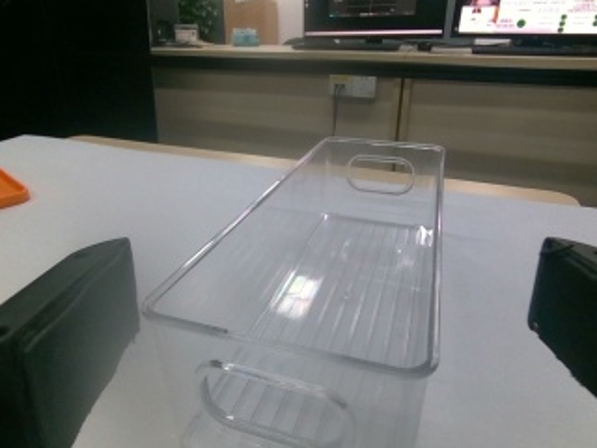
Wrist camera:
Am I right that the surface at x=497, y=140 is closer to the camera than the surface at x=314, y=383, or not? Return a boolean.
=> False
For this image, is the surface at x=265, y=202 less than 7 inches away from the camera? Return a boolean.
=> False
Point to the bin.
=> x=312, y=280
